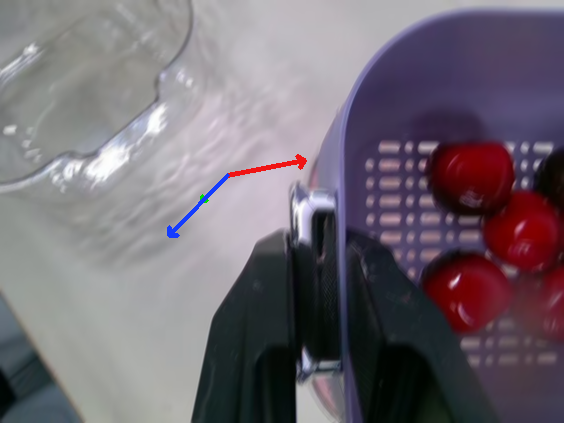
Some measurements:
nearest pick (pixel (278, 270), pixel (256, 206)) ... pixel (278, 270)
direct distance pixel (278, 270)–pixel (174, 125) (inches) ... 8
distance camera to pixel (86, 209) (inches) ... 9
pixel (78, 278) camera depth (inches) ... 9
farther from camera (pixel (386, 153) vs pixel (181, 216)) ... pixel (181, 216)
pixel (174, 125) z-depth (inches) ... 10
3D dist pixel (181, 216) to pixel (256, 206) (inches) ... 2
